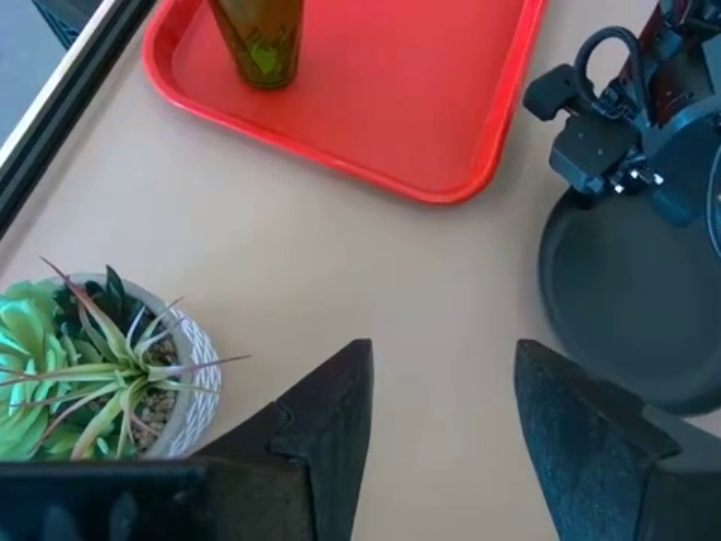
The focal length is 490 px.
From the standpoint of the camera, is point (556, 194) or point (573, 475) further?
point (556, 194)

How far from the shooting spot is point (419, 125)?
49.7cm

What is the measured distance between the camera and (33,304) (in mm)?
269

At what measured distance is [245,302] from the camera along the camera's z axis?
44.2 centimetres

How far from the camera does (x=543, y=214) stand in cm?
49.1

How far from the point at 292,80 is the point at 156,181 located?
163mm

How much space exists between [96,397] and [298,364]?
18.6cm

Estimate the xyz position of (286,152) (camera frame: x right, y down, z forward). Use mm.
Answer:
(-71, -114, 481)

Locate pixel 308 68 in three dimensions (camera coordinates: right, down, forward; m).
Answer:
(-0.052, -0.206, 0.503)

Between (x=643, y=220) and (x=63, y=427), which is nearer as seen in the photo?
(x=63, y=427)

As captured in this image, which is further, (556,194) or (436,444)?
(556,194)

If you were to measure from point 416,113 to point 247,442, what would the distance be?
1.576 feet

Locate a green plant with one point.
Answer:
(68,361)

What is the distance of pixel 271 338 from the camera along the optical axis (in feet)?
1.433

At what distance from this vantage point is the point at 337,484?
0.236 ft

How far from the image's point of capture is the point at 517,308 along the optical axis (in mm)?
463

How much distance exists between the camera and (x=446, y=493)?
420mm

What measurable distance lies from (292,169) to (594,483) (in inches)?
17.31
